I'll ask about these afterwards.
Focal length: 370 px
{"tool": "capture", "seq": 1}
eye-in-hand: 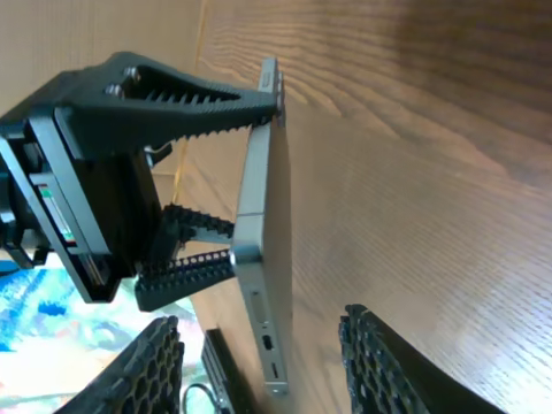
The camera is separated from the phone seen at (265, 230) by 10.1 cm.
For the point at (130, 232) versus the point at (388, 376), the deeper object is the point at (130, 232).
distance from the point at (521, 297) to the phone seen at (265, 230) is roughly 17.7 cm
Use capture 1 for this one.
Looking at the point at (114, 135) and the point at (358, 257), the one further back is the point at (358, 257).
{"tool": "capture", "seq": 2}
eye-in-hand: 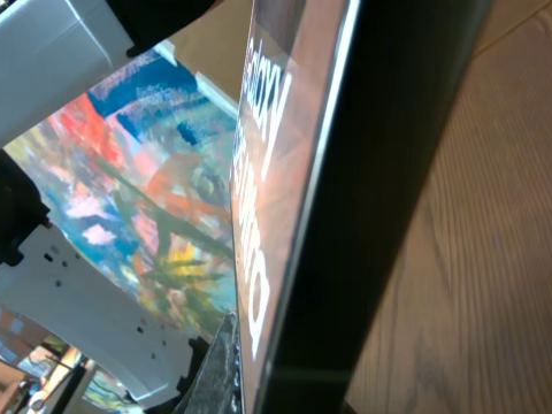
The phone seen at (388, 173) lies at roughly 3.8 cm from the camera.
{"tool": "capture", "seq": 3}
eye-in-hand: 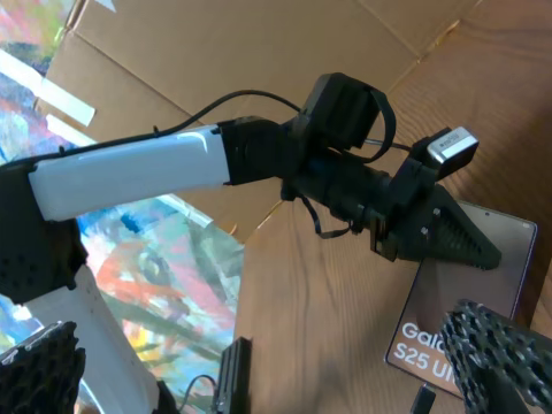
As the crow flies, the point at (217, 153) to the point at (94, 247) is 86.6 cm.
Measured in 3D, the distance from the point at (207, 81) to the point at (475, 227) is 61.6 cm.
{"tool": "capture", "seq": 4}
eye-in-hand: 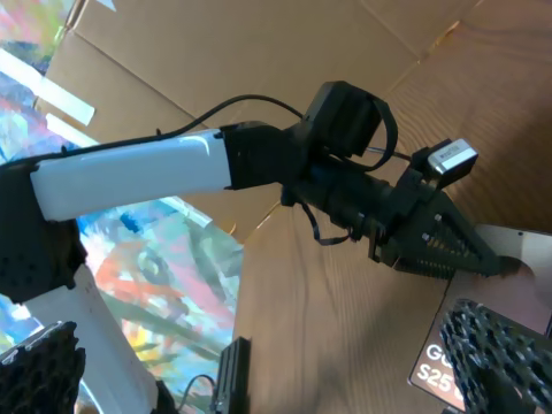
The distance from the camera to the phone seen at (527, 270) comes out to 33.3 cm.
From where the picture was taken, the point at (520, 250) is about 34.7 cm away.
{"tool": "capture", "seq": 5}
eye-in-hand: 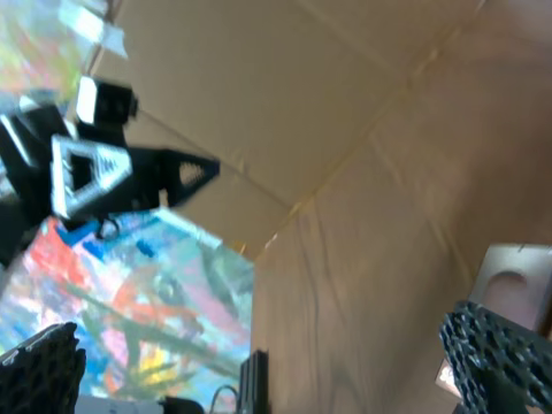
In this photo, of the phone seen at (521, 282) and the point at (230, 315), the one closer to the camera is the phone seen at (521, 282).
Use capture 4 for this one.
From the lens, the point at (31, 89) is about 80.3 cm away.
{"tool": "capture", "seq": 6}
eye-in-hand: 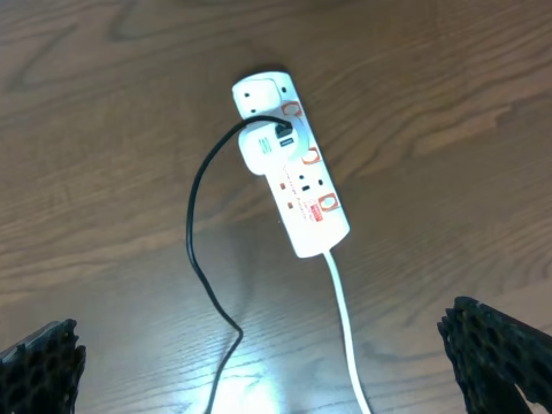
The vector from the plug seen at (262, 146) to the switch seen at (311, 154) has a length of 6.4 cm.
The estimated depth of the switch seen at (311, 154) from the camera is 41.4 cm.
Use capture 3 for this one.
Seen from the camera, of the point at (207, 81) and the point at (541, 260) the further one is the point at (207, 81).
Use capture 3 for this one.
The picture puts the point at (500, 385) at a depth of 7.8 cm.
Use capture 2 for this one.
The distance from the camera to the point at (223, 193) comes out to 100.1 cm.
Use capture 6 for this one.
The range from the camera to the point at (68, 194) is 42.6 cm.
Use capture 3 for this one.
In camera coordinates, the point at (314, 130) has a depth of 36.1 cm.
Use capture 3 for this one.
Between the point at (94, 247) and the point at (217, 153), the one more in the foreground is the point at (217, 153).
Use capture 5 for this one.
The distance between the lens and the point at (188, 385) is 136.3 cm.
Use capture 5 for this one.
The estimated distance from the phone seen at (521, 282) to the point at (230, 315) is 93.6 cm.
